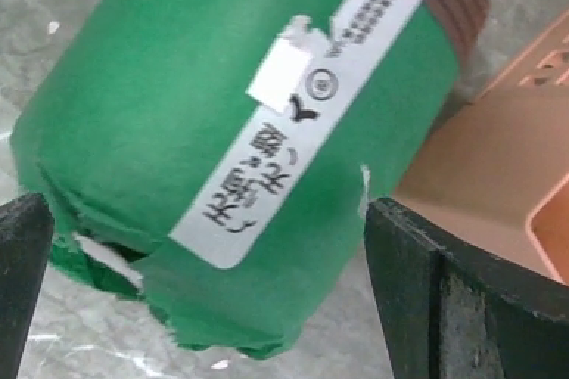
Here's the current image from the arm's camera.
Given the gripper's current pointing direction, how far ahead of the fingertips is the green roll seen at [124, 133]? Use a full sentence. Measured along the approach axis, the fingertips are short of the green roll seen at [124, 133] by 0.006 meters.
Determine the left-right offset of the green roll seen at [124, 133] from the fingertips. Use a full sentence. Taken left-right from the claw, the green roll seen at [124, 133] is located 0.022 meters to the left.
